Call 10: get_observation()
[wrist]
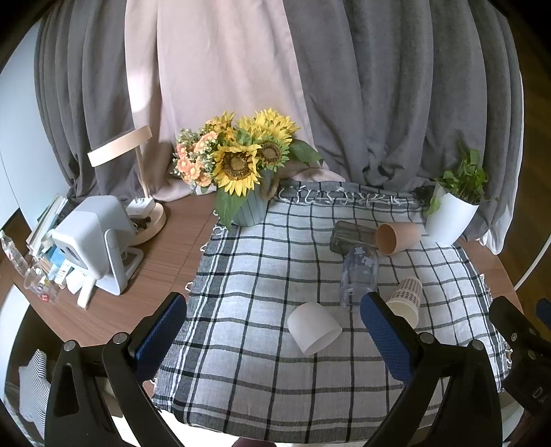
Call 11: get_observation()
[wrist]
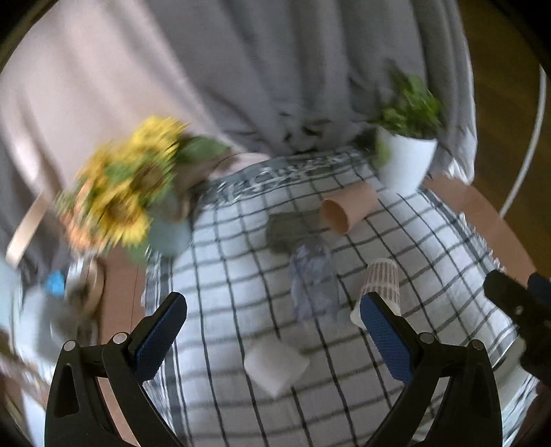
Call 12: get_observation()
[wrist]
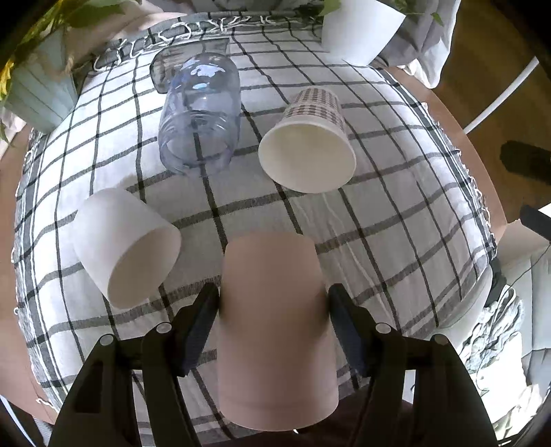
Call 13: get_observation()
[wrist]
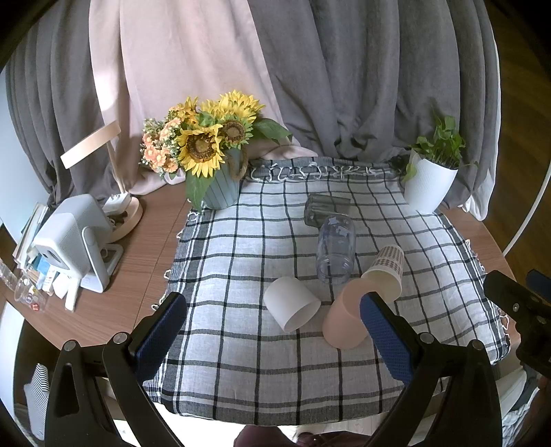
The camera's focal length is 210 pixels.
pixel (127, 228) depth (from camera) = 47.6 centimeters
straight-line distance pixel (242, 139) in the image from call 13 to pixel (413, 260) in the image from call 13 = 41.9 centimeters
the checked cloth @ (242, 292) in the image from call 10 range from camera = 38.7 centimeters
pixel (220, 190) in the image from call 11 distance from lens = 50.6 centimeters
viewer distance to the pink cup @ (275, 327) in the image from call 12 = 8.9 centimeters
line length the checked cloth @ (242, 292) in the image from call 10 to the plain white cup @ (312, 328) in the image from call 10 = 16.5 centimeters
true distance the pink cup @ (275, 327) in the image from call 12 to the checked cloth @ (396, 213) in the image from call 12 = 17.8 centimeters
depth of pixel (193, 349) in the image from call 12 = 7.2 centimeters
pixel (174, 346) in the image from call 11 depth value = 29.9 centimeters
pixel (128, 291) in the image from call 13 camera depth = 36.0 centimeters
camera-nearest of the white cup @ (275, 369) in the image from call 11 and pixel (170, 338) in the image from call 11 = pixel (170, 338) in the image from call 11
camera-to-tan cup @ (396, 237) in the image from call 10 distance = 39.5 centimeters
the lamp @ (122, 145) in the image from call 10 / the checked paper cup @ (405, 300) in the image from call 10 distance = 62.4 centimeters
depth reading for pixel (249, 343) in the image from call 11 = 29.1 centimeters
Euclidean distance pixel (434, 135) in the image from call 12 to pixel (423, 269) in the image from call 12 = 25.2 centimeters
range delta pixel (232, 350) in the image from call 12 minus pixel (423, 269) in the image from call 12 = -9.2 centimeters
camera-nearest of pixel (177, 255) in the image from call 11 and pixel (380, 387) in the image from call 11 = pixel (380, 387) in the image from call 11
